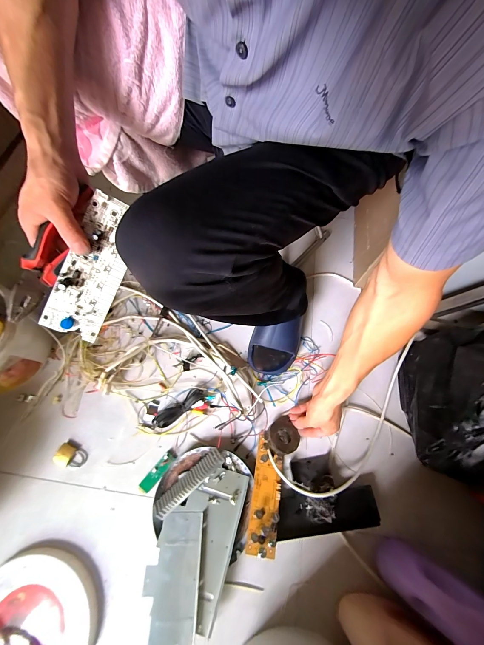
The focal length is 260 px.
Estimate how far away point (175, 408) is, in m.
0.57
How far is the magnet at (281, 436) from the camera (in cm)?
55.8
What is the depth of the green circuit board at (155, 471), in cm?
54.1
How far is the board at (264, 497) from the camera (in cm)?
51.1
